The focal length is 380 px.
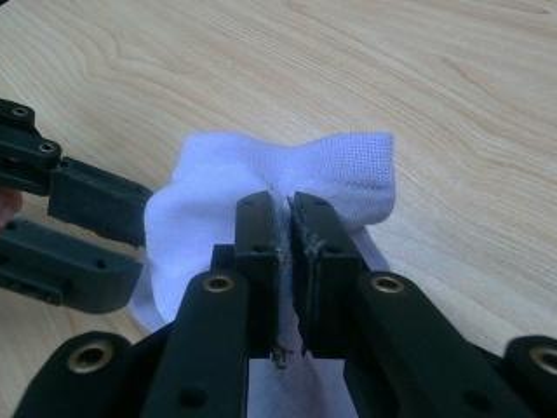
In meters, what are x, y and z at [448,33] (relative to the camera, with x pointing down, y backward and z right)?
(-0.100, -0.225, 0.096)

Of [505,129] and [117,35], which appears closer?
[505,129]

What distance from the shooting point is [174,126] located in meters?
0.222

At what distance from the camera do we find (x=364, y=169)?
97 mm

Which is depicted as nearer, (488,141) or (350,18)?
(488,141)

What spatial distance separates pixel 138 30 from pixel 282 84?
0.462ft

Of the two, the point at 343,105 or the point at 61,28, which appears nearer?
the point at 343,105

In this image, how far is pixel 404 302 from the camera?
0.223 ft

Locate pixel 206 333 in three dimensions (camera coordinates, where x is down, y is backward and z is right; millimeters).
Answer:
(19, -58, -11)

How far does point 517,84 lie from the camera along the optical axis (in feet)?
0.651

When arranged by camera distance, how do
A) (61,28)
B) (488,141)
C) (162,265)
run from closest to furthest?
(162,265), (488,141), (61,28)

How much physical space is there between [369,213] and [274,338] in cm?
4.3

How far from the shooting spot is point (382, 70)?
218 millimetres

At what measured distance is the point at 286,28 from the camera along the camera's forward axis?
0.252 metres

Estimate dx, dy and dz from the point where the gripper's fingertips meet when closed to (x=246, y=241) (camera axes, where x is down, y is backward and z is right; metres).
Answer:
(0.000, 0.036, -0.005)

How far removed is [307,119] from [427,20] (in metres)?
0.101

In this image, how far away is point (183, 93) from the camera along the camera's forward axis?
0.236 meters

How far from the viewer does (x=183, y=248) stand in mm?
98

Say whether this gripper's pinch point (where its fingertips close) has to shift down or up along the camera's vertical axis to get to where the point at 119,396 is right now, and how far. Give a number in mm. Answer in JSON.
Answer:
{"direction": "down", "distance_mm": 19}

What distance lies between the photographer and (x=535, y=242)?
0.157 m

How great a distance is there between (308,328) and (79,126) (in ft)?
0.732

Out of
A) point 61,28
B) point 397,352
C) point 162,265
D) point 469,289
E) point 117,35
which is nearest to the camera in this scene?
point 397,352

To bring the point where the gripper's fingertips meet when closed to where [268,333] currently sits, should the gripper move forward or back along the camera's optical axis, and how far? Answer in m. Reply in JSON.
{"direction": "back", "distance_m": 0.035}

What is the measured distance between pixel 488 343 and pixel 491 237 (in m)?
0.043

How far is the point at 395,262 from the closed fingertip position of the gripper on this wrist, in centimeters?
7.1

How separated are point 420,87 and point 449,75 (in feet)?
0.055

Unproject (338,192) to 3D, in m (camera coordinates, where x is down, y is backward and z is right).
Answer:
(-0.004, -0.097, 0.015)
